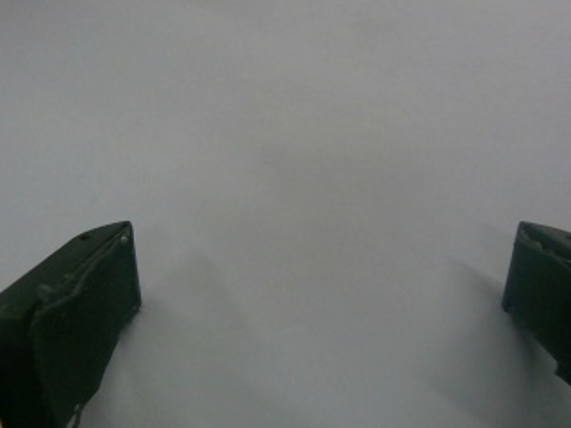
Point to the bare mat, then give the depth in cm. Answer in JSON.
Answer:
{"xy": [311, 179], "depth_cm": 12.3}

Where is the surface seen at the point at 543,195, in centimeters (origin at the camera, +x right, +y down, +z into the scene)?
(7.9, -0.6, 11.8)

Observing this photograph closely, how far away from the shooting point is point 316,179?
0.123 metres

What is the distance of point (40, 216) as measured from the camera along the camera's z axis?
0.116 meters

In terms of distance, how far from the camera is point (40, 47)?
172mm

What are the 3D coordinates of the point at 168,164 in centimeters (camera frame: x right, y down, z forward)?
(-3.8, -1.6, 12.8)

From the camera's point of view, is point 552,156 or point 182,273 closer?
point 182,273

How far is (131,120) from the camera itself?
0.463 feet

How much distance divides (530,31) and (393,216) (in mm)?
130

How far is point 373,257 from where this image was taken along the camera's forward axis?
0.349 feet

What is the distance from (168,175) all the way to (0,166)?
0.189 ft

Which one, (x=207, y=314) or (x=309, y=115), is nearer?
(x=207, y=314)

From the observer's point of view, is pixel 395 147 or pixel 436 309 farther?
pixel 395 147

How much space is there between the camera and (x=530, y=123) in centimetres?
13.7

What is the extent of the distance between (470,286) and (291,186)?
5.8 centimetres

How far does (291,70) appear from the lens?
158 millimetres

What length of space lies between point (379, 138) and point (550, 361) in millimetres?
81

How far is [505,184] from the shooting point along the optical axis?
121mm
